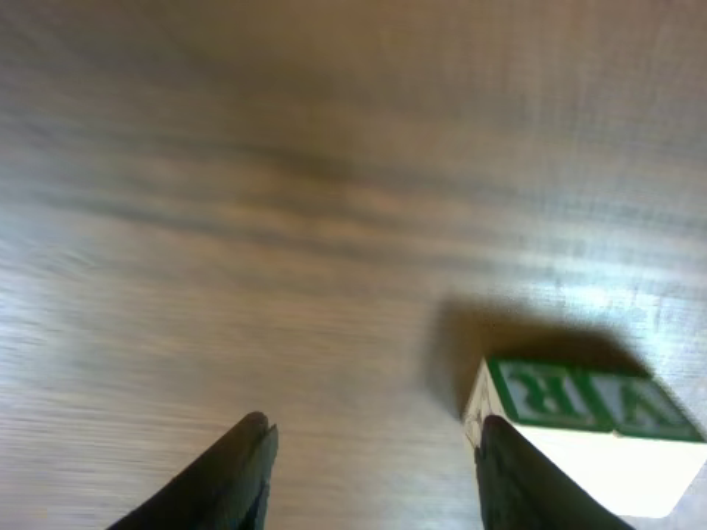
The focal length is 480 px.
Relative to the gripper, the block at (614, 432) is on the right.
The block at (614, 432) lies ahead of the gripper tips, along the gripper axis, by 2.9 centimeters.
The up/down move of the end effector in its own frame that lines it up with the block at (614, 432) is 2.6 centimeters down.
